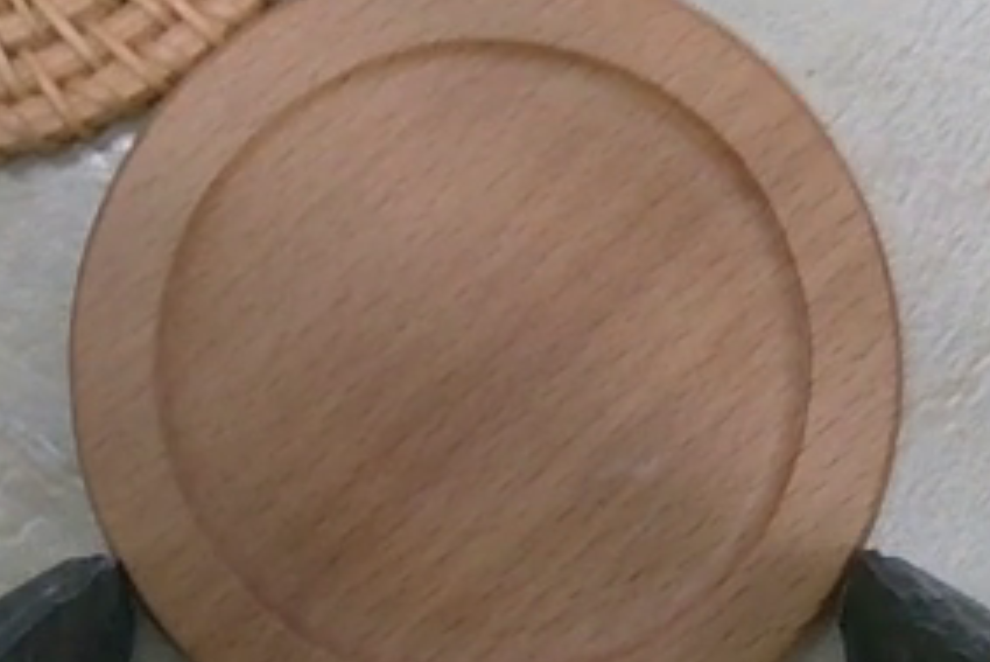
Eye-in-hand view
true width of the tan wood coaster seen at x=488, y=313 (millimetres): 88
